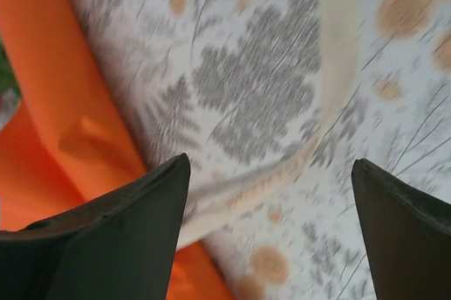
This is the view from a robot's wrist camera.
Along the gripper's forward direction, how far do the fingertips have left to the orange paper at pixel (65, 150)?
a. 9 cm
b. 16 cm
a
left or right of the gripper, the cream ribbon at pixel (338, 0)?
a. right
b. left
a
Which way, and how far, should the hand shift sideways to be centered on the orange paper at pixel (65, 150)?
a. right 18 cm
b. left 18 cm
b
